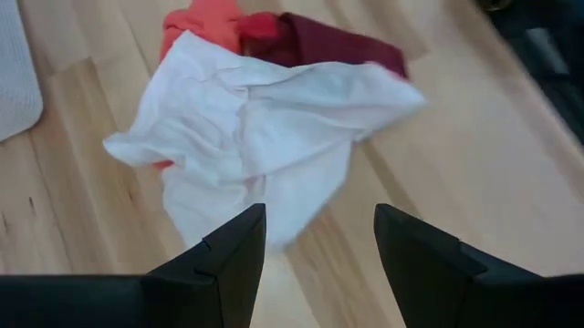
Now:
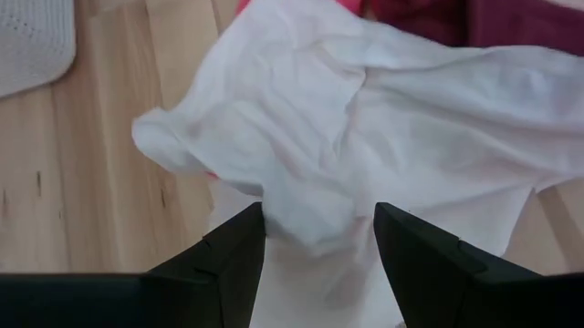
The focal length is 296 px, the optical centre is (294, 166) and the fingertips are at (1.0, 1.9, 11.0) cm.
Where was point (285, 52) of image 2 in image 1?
[196, 83]
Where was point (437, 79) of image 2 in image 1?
[288, 87]
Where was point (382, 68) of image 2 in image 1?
[256, 85]
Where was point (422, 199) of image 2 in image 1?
[290, 157]
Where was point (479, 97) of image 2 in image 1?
[312, 94]
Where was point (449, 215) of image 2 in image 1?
[307, 164]
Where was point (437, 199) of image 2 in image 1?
[298, 157]
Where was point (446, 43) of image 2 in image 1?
[288, 65]
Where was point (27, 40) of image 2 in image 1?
[9, 103]
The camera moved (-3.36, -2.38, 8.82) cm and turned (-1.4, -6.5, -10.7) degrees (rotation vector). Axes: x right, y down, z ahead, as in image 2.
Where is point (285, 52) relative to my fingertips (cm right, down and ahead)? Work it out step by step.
Same point in image 1: (196, 83)
Lens distortion: small
Corrected for the turn = (196, 83) rotated by (1.4, 6.5, 10.7) degrees = (248, 64)
Disparity in x = 248 - 285 = -37 px
Pixels from centre = 248 - 294 = -46 px
Depth = (focal length · move right - pixels from centre · move ahead) / disparity = (296 · (-3.36) - (-46) · 8.82) / (-37) = (-994.56 - (-405.72)) / (-37) = -588.84 / (-37) = 15.9 cm
Right of the camera = (x - centre x) · depth / focal length = (285 - 294) · 15.9 / 296 = -0.5 cm
Down from the camera = (y - centre y) · depth / focal length = (52 - 166) · 15.9 / 296 = -6.1 cm
Offset = (right, down, depth) - fingertips = (-0.5, -6.1, 15.9) - (1.0, 1.9, 11.0) = (-1.5, -8.0, 4.9) cm
Between the fingers? no
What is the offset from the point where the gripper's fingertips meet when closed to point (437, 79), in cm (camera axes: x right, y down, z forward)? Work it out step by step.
Same point in image 1: (288, 87)
Lens distortion: small
Corrected for the turn = (288, 87) rotated by (1.4, 6.5, 10.7) degrees = (337, 82)
Disparity in x = 337 - 437 = -100 px
Pixels from centre = 337 - 294 = 43 px
Depth = (focal length · move right - pixels from centre · move ahead) / disparity = (296 · (-3.36) - 43 · 8.82) / (-100) = (-994.56 - 379.26) / (-100) = -1373.82 / (-100) = 13.7 cm
Right of the camera = (x - centre x) · depth / focal length = (437 - 294) · 13.7 / 296 = 6.6 cm
Down from the camera = (y - centre y) · depth / focal length = (79 - 166) · 13.7 / 296 = -4.0 cm
Offset = (right, down, depth) - fingertips = (6.6, -4.0, 13.7) - (1.0, 1.9, 11.0) = (5.6, -5.9, 2.7) cm
Between the fingers? no
